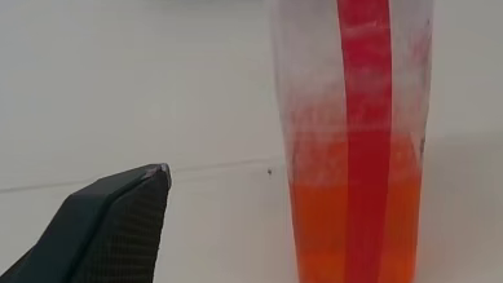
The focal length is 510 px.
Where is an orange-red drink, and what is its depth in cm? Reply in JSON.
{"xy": [326, 235], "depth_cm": 16.7}
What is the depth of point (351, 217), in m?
0.163
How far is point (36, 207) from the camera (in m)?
0.246
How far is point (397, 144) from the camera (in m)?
0.152
